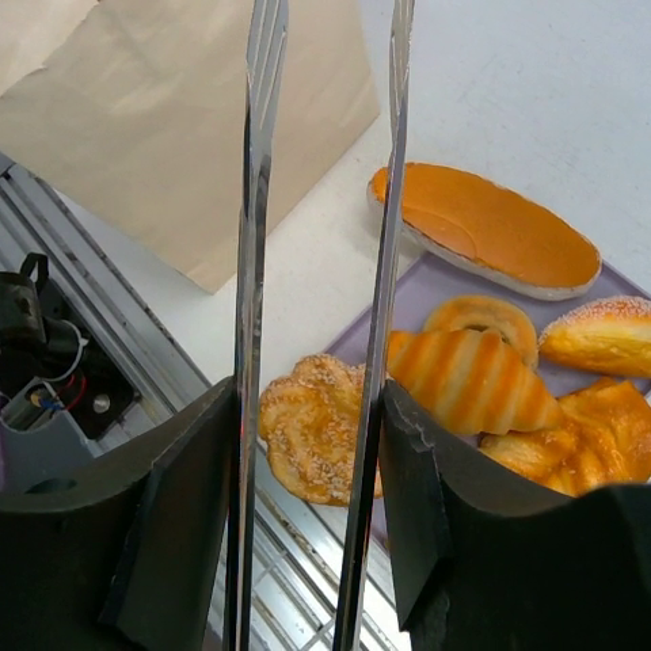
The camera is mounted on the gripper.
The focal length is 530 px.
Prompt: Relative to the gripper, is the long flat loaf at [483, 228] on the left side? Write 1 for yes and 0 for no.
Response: 0

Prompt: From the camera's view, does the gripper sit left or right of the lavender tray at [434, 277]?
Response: left

